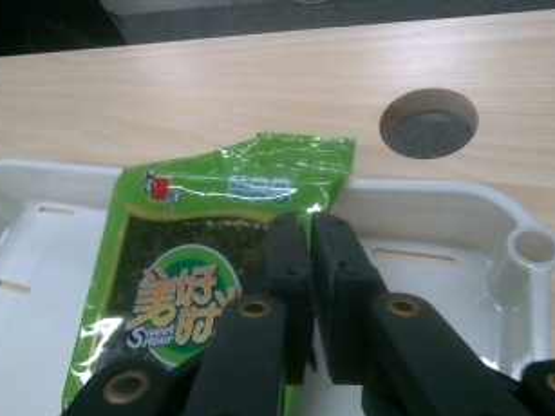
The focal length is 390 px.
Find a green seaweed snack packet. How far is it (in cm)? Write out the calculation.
Location: (194, 207)
Opposite edges: (65, 388), (269, 135)
Size in the image = sqrt((269 - 65)^2 + (388 - 135)^2) = 325 px
Actual size: about 14.3 cm
Depth = focal length * actual size / size in the image = 390 * 14.3 / 325 = 17.2 cm
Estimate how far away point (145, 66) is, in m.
0.33
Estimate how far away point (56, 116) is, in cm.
33.1
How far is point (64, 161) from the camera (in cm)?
29.7
